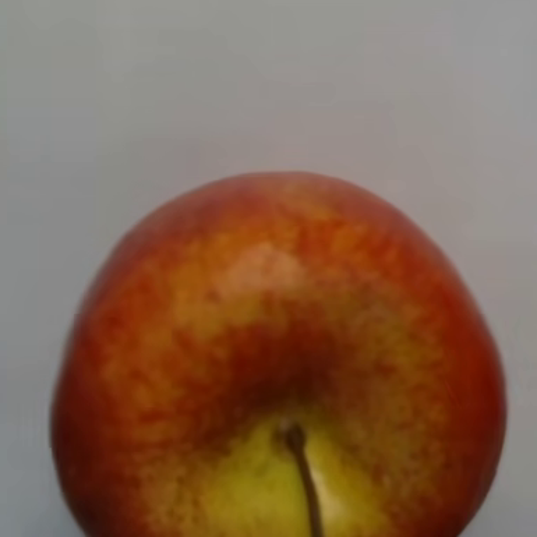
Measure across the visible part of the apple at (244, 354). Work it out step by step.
Actual size ≈ 7.1 cm
Edges: (64, 354), (498, 354)
Apparent size = 498 - 64 = 434 px
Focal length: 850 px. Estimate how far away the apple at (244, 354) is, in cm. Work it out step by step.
Distance from the camera = focal length · actual size / apparent size = 850 · 7.1 / 434 = 13.9 cm
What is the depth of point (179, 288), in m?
0.127
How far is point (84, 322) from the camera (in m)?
0.136
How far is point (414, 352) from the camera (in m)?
0.129
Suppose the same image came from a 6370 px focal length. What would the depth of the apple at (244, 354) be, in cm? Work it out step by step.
Distance from the camera = focal length · actual size / apparent size = 6370 · 7.1 / 434 = 104.2 cm
